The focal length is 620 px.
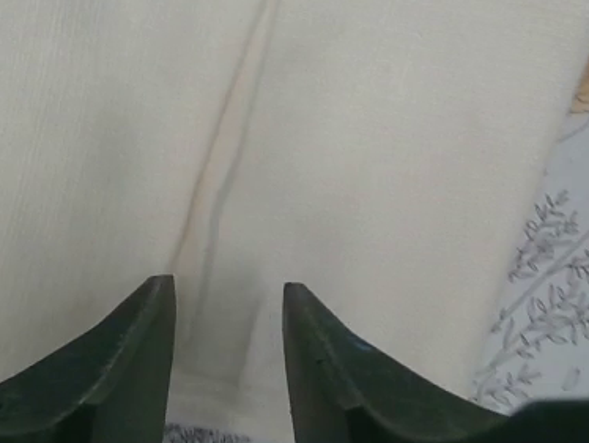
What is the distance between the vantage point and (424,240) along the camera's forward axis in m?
0.182

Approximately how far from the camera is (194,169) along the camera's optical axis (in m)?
0.158

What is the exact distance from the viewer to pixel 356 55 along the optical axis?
0.534 ft

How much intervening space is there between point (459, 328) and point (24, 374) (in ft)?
0.457

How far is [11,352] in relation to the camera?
0.509ft

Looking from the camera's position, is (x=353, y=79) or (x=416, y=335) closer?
(x=353, y=79)

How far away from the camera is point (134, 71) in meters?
0.148

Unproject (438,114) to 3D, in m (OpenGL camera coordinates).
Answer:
(0.039, 0.029, -0.173)

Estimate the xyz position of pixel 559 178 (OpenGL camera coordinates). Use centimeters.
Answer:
(7.8, 1.3, -19.0)

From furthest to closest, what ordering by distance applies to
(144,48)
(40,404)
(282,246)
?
(282,246)
(144,48)
(40,404)

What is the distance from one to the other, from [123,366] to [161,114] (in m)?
0.080

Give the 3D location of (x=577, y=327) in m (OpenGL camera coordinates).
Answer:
(0.089, -0.034, -0.205)

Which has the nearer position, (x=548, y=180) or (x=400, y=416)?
(x=400, y=416)

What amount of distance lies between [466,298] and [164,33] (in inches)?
4.56

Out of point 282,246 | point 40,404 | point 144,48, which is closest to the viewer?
point 40,404

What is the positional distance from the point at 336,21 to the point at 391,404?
109 millimetres

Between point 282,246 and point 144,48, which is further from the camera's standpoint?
point 282,246

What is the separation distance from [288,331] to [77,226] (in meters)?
0.060

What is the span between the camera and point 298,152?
165 millimetres

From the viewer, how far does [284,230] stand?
16.9 cm

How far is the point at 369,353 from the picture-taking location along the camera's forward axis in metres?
0.099

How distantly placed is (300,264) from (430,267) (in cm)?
4.0

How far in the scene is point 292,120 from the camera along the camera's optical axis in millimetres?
162
